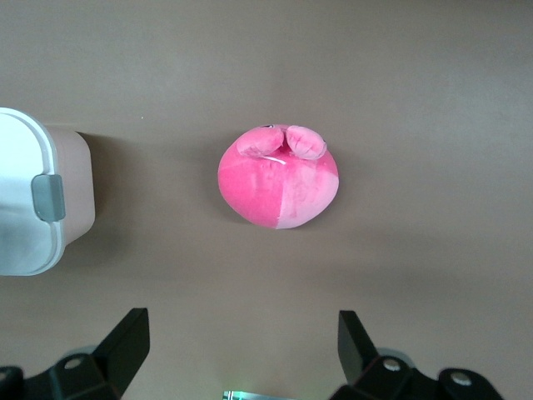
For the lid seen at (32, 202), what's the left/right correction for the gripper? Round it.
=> That's 31 cm left.
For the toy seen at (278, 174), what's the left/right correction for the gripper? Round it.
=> That's 3 cm right.
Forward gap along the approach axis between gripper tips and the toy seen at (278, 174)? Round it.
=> About 29 cm along the axis.
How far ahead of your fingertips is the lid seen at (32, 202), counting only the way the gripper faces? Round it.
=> Looks like 28 cm.
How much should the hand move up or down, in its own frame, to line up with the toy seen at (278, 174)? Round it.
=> Move the gripper 6 cm up.
